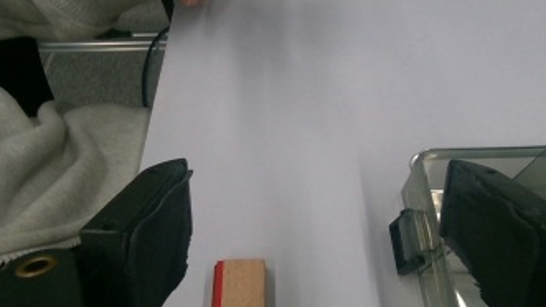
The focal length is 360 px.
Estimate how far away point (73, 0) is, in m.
0.265
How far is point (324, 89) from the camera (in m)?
0.249
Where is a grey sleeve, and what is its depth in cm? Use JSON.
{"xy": [12, 174], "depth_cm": 20.7}
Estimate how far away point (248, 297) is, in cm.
16.5
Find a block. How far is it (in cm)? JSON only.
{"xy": [240, 299], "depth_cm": 16.5}
